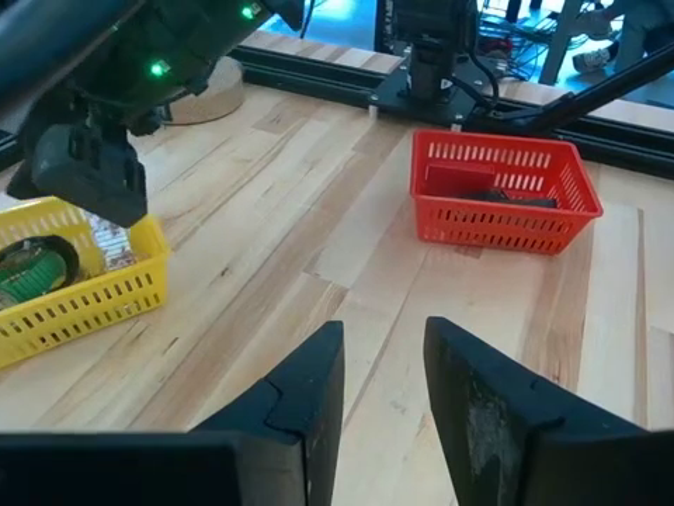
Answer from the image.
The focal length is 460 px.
### Please identify which of point (419, 104) and point (183, 420) is nearest the camera. Use a full sentence.
In the comparison between point (419, 104) and point (183, 420), the closer to the camera is point (183, 420).

### Work out which of point (405, 446) and point (619, 173) is closer to the camera. Use a full sentence.
Of point (405, 446) and point (619, 173), the one in front from the camera's view is point (405, 446).

### Length of the straight line joining point (405, 446) and point (419, 104)? Use a full sentence.
From point (405, 446) to point (419, 104) it is 41.2 centimeters.

### Which of these two is further from the camera: point (641, 121), point (273, 302)? Use a full sentence.
When point (641, 121) and point (273, 302) are compared by camera distance, the farther is point (641, 121).

### Please verify whether the lens is less than 130 centimeters from point (412, 42). Return a boolean.
True

